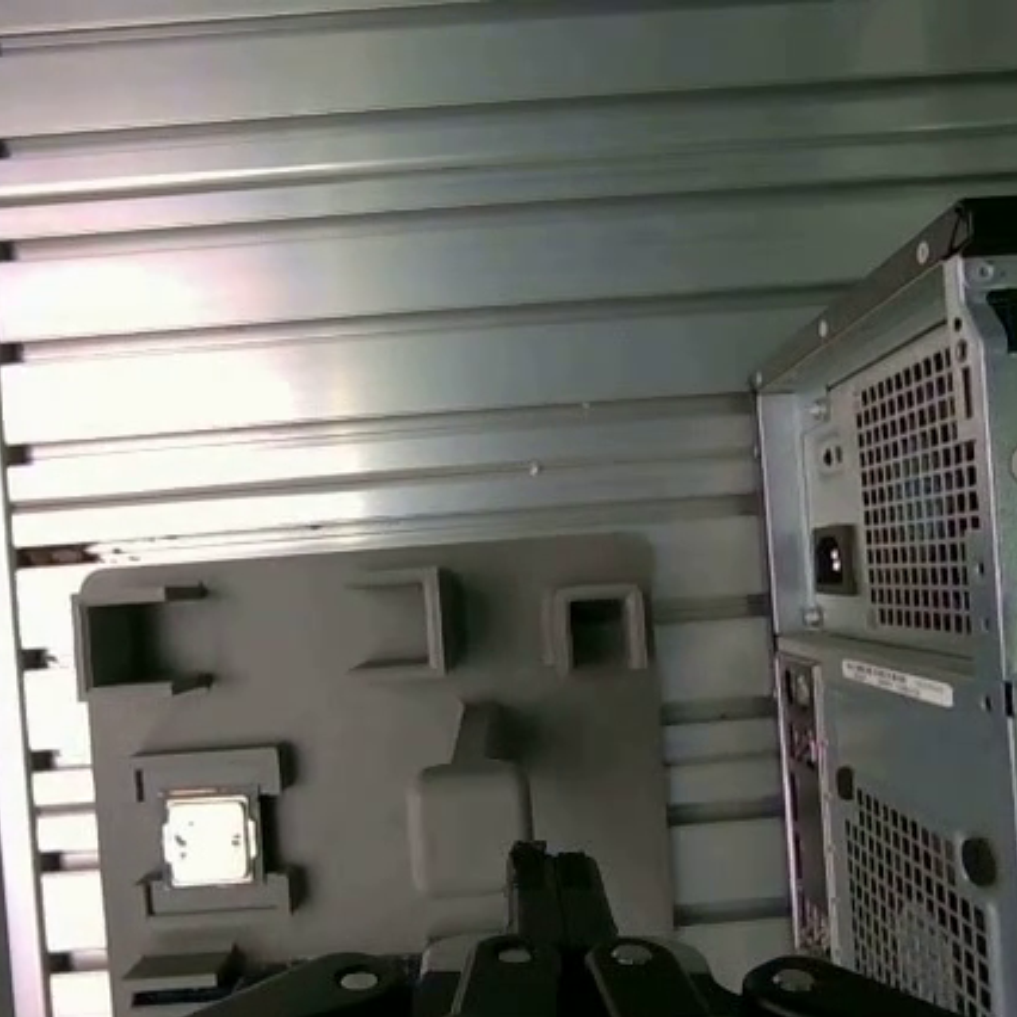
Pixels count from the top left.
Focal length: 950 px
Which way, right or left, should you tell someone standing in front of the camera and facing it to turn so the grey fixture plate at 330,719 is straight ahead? Right.
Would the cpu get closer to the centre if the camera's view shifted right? No.
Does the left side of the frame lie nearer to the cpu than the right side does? Yes.
